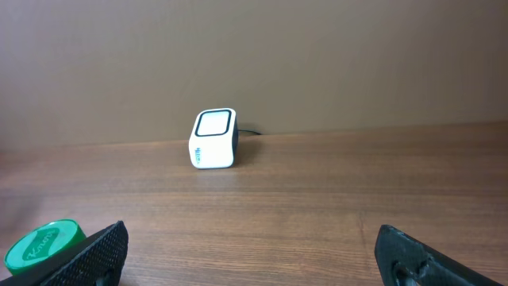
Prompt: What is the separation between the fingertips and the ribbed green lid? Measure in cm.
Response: 27.6 centimeters

